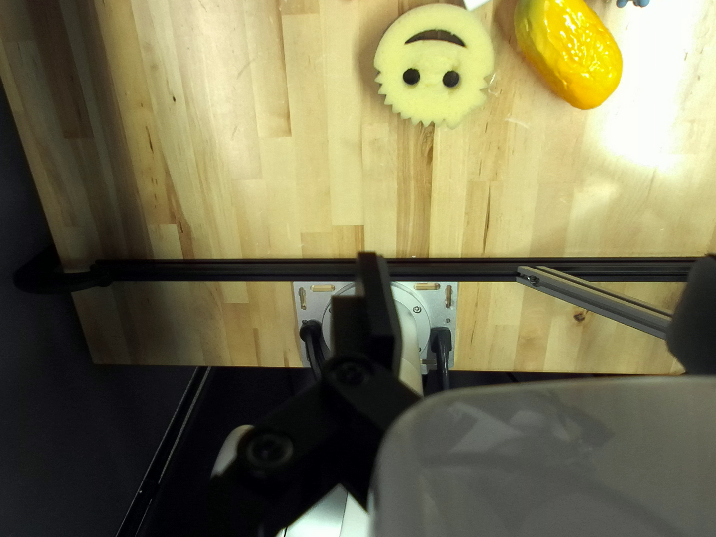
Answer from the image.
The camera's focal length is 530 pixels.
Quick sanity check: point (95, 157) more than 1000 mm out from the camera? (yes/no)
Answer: No.
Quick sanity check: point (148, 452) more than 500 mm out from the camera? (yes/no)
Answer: Yes.
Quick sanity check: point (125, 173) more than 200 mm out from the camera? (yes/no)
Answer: Yes.
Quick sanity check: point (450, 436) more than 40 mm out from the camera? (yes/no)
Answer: Yes.
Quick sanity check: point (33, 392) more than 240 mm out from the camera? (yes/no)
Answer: Yes.
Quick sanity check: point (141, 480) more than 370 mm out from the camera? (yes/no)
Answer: Yes.
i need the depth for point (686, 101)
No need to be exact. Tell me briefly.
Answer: 508 mm.
